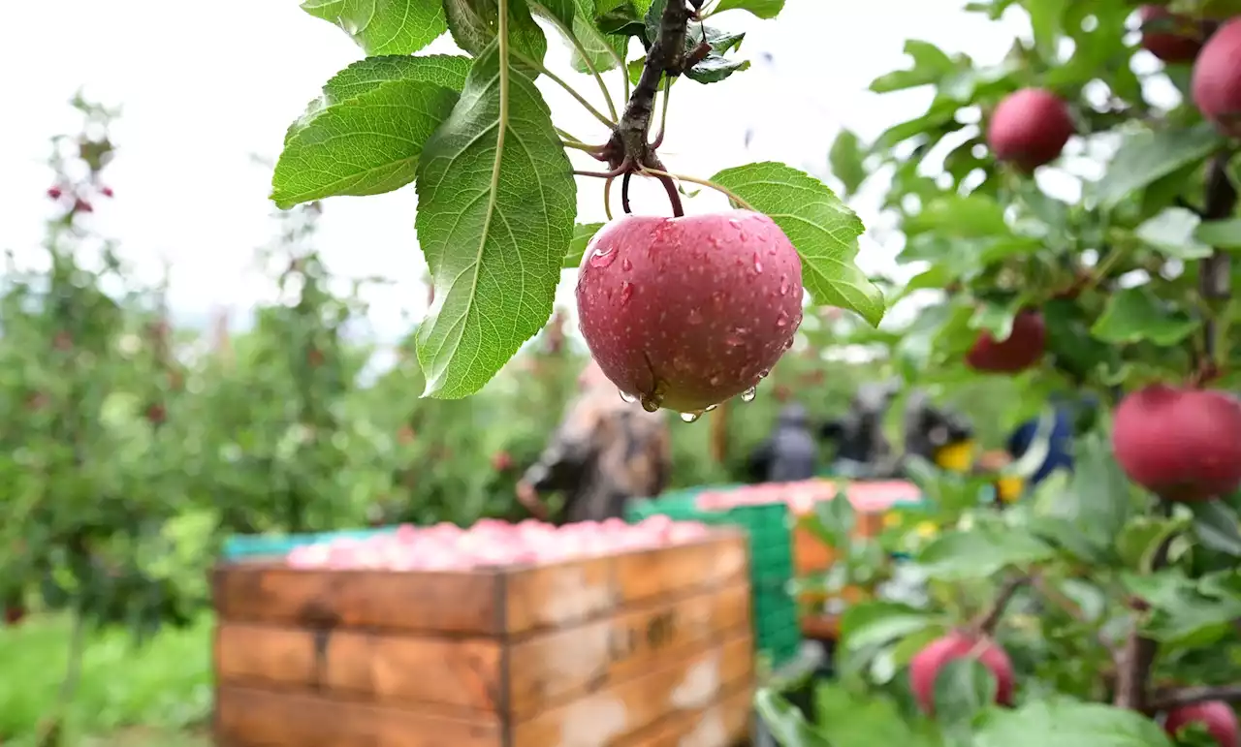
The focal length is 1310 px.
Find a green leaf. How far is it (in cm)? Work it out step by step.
Location: (491, 226)
Endpoints: (465, 394), (497, 45)
Size in the image = sqrt((497 - 465)^2 + (394 - 45)^2) = 350 px
True size: about 11.9 cm
Depth = focal length * true size / size in the image = 1310 * 11.9 / 350 = 44.5 cm
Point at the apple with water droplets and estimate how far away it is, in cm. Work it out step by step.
Location: (689, 304)
Endpoints: (580, 324), (801, 284)
Size in the image = sqrt((801 - 580)^2 + (324 - 284)^2) = 225 px
True size: about 7.7 cm
Depth = focal length * true size / size in the image = 1310 * 7.7 / 225 = 44.8 cm
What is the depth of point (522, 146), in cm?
44.6
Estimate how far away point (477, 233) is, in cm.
44.5
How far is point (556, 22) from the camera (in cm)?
45.6
